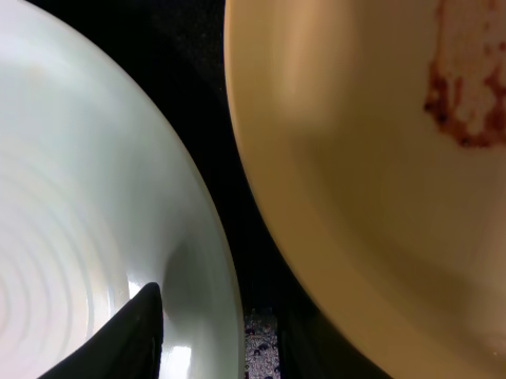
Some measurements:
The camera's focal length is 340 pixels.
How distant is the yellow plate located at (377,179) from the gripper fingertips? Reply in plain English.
The yellow plate located at (377,179) sits 0.055 m from the gripper's fingertips.
